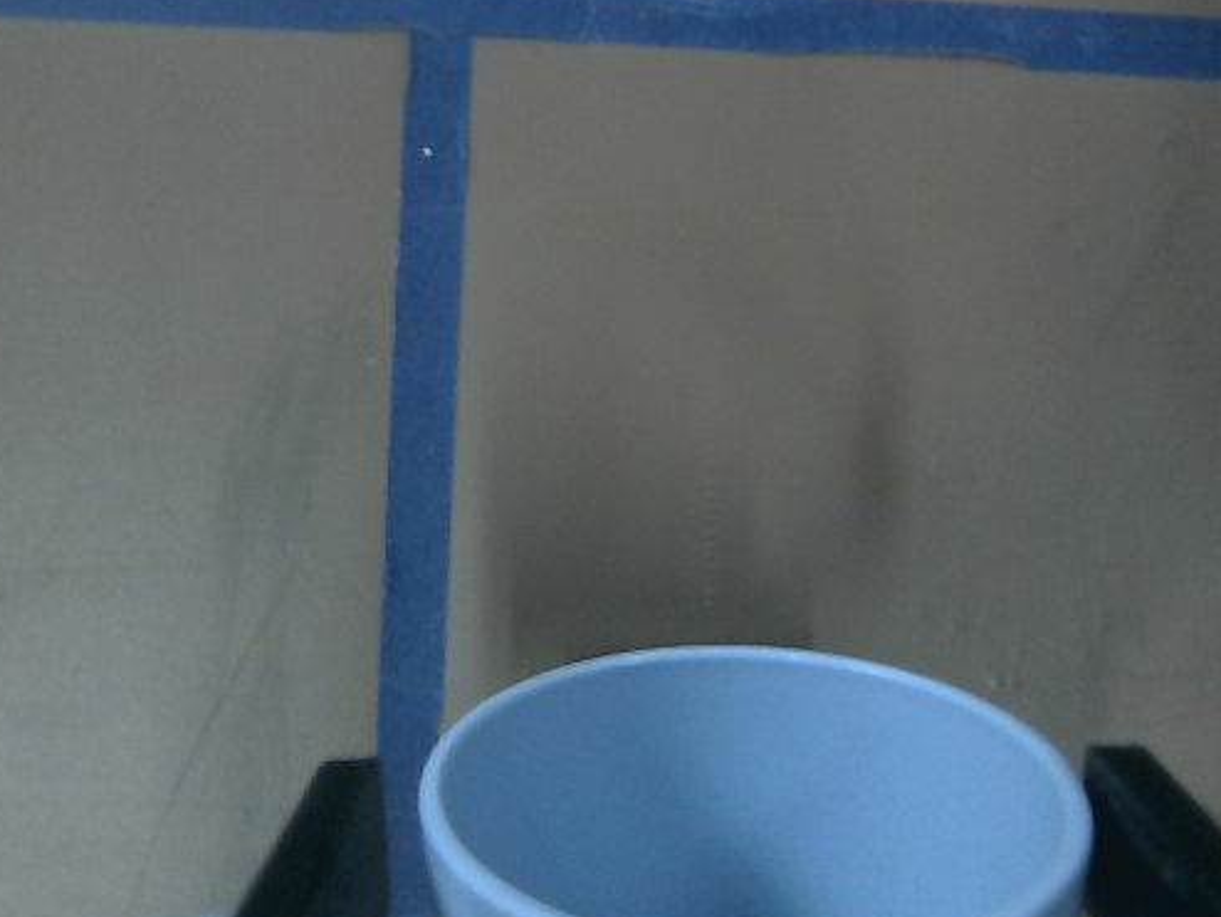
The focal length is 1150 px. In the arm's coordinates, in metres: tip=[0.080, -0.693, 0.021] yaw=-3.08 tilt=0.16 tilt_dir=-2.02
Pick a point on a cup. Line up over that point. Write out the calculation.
Cup: pixel (688, 799)
Spot straight below the gripper: (714, 753)
Error right in the image: about -0.003 m
Error up in the image: about -0.007 m
Image right, in the arm's axes = (cos(yaw), sin(yaw)) = (cos(-3.08), sin(-3.08)) = (-0.998, -0.062)
Image up, in the arm's axes = (-sin(yaw), cos(yaw)) = (0.062, -0.998)
Move = error right * image right + error up * image up = -0.003 * (-0.998, -0.062) + (-0.007) * (0.062, -0.998) = (0.003, 0.007) m
Goal = tip + move = (0.080, -0.693) + (0.003, 0.007) = (0.083, -0.686) m
Distance to move = sqrt(0.003^2 + 0.007^2) = 0.008 m
Lined up to begin with (within 0.02 m)? 0.008 < 0.02, so yes
